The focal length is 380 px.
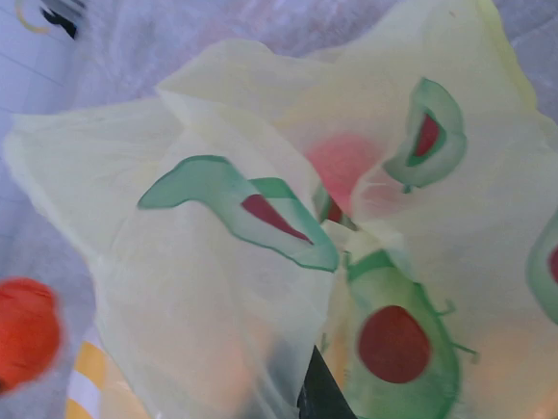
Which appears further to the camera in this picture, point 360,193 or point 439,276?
point 360,193

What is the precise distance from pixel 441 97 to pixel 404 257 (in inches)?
3.88

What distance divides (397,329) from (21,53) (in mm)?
796

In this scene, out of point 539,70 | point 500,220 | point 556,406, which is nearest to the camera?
point 556,406

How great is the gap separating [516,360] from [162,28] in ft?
1.753

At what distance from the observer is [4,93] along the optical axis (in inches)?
26.38

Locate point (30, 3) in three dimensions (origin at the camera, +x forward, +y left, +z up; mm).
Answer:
(689, 449, 371)

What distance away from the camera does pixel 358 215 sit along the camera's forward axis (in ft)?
0.750

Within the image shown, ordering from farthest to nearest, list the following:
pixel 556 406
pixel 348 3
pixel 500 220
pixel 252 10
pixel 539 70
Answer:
pixel 252 10 → pixel 348 3 → pixel 539 70 → pixel 500 220 → pixel 556 406

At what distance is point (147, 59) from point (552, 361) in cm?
53.6

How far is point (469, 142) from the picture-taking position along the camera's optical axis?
22.0cm

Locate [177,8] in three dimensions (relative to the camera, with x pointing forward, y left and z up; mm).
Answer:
(499, 133, 264)

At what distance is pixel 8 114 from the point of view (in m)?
0.677

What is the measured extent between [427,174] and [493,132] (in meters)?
0.045

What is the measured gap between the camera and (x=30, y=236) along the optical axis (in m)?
0.612

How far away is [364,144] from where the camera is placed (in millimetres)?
238

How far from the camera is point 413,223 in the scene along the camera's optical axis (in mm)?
218

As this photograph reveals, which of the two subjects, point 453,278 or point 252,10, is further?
point 252,10

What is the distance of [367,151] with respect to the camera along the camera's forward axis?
237mm

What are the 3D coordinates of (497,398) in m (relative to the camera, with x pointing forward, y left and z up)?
(0.178, -0.107, -0.092)

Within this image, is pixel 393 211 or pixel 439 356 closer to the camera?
pixel 439 356

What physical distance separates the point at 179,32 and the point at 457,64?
373mm

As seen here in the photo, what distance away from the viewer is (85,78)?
2.050 ft
